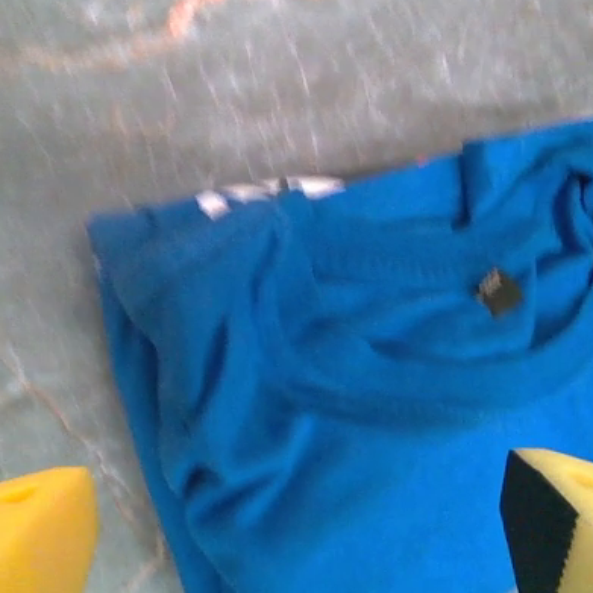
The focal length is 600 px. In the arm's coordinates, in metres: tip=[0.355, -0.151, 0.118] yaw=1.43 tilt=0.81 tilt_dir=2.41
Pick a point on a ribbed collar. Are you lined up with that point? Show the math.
Ribbed collar: pixel (540, 349)
Where the gripper would land if lowered straight down: (162, 441)
Gap right in the image: about 0.135 m
Gap up in the image: about 0.025 m
Image right, in the arm's axes = (cos(yaw), sin(yaw)) = (cos(1.43), sin(1.43)) = (0.140, 0.990)
Image up, in the arm's axes = (-sin(yaw), cos(yaw)) = (-0.990, 0.140)
Move = gap right * image right + gap up * image up = 0.135 * (0.140, 0.990) + 0.025 * (-0.990, 0.140) = (-0.006, 0.137) m
New position = tip + move = (0.355, -0.151) + (-0.006, 0.137) = (0.349, -0.014) m
Distance to move = sqrt((-0.006)^2 + 0.137^2) = 0.137 m
Lined up (within 0.02 m)? 0.137 >= 0.02, so no
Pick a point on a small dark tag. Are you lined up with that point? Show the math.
Small dark tag: pixel (499, 291)
Where the gripper would land if lowered straight down: (162, 441)
Gap right in the image: about 0.114 m
Gap up in the image: about 0.044 m
Image right, in the arm's axes = (cos(yaw), sin(yaw)) = (cos(1.43), sin(1.43)) = (0.140, 0.990)
Image up, in the arm's axes = (-sin(yaw), cos(yaw)) = (-0.990, 0.140)
Move = gap right * image right + gap up * image up = 0.114 * (0.140, 0.990) + 0.044 * (-0.990, 0.140) = (-0.028, 0.119) m
New position = tip + move = (0.355, -0.151) + (-0.028, 0.119) = (0.327, -0.032) m
Distance to move = sqrt((-0.028)^2 + 0.119^2) = 0.122 m
Lined up (within 0.02 m)? 0.122 >= 0.02, so no
